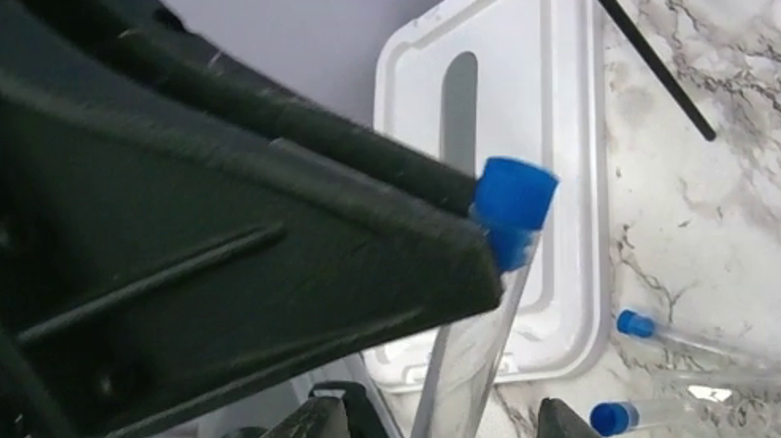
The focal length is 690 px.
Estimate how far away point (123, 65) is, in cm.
12.0
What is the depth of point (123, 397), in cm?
12.4
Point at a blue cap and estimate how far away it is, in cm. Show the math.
Location: (513, 192)
Endpoints: (493, 254), (524, 162)
Apparent span = √((524 - 493)² + (254 - 162)²) = 97 px
Physical span ≈ 1.5 cm
Depth = focal length · physical span / apparent span = 690 · 1.5 / 97 = 10.7 cm
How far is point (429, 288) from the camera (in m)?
0.112
